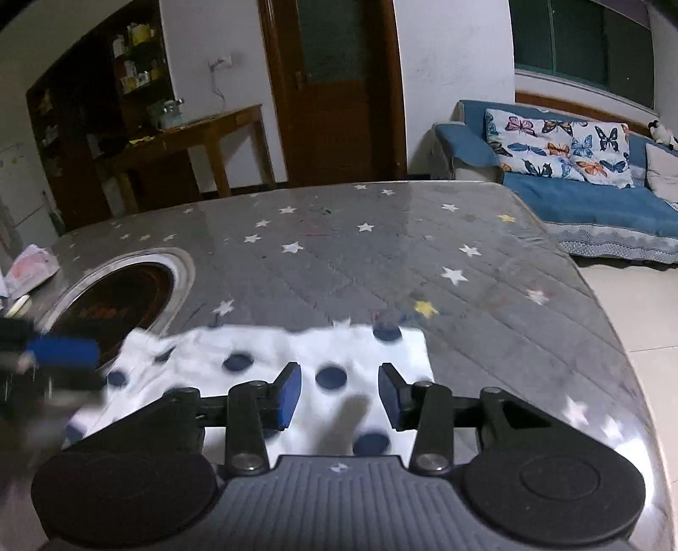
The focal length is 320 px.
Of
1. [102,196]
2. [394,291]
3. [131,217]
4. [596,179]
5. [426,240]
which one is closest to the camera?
[394,291]

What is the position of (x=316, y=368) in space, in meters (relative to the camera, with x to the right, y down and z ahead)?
(-0.015, 0.048, 0.202)

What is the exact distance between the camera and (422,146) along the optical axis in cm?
190.0

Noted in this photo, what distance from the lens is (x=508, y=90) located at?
1513mm

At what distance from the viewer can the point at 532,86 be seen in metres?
1.719

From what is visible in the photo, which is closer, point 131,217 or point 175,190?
point 131,217

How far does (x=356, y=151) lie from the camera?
7.127ft

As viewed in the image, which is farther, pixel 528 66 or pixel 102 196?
pixel 102 196

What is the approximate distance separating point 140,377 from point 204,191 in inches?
99.33

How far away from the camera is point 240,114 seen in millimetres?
1570

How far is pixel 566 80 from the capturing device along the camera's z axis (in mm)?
1618

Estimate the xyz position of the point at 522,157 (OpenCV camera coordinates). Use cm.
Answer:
(103.2, -77.4, 142.6)

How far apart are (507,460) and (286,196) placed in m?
0.548

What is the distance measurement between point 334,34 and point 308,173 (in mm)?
1120

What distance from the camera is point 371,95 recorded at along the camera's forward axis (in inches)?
74.47

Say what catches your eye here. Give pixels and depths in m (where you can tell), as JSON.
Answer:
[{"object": "pink packet", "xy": [30, 271]}, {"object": "garment", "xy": [263, 360], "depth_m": 0.207}, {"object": "blue sofa", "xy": [593, 198], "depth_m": 1.177}, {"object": "round dark cooktop", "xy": [123, 292], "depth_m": 0.377}]

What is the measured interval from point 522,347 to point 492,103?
1.961 metres

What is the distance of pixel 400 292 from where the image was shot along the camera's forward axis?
0.995ft
